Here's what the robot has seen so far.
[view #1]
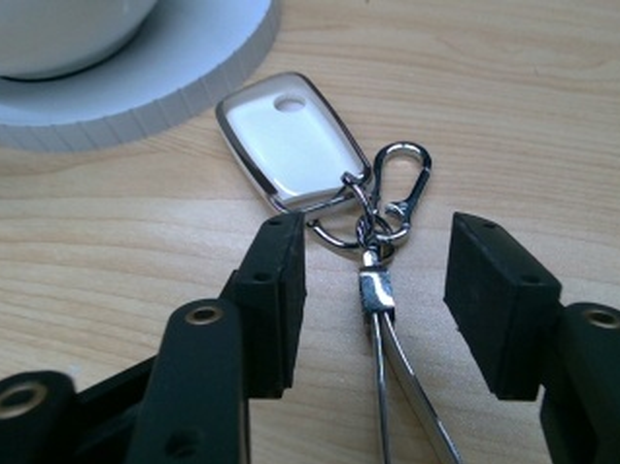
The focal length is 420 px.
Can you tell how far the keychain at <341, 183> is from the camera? Close to 14.6 centimetres.
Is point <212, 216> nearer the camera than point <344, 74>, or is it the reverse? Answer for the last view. Pretty sure it's point <212, 216>.
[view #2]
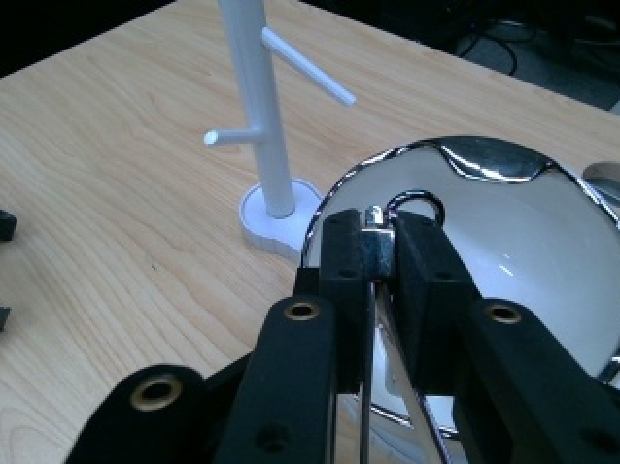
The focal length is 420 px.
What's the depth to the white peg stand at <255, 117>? It's about 23.0 centimetres away.
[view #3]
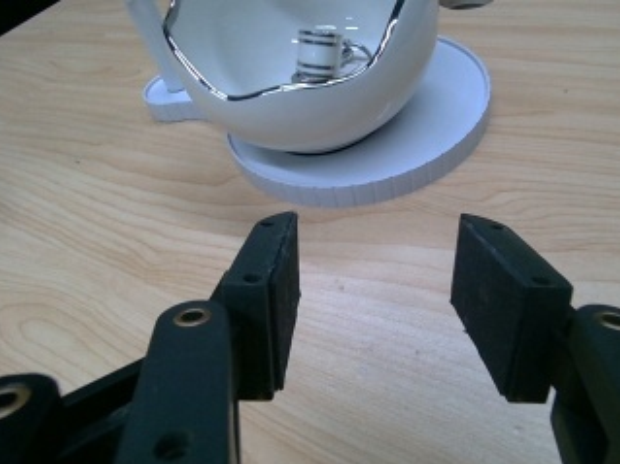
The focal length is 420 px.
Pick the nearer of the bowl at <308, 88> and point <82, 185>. Pretty sure it's the bowl at <308, 88>.
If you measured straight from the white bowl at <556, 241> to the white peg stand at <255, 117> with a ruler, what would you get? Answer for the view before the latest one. Roughly 16.3 centimetres in a straight line.
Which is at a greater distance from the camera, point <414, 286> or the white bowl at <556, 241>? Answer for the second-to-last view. My answer is the white bowl at <556, 241>.
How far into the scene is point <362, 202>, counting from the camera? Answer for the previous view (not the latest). 19.3 centimetres from the camera.
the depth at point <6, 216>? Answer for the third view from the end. Roughly 16.9 centimetres from the viewpoint.
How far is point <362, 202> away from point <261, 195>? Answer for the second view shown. Roughly 12.9 centimetres in a straight line.
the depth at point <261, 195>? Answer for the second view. Somewhere near 30.8 centimetres.
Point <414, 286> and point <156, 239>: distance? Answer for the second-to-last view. I'd say 26.1 centimetres.
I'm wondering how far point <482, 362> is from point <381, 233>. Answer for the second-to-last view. About 4.8 centimetres.
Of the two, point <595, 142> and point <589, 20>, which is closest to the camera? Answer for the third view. Point <595, 142> sits closer.
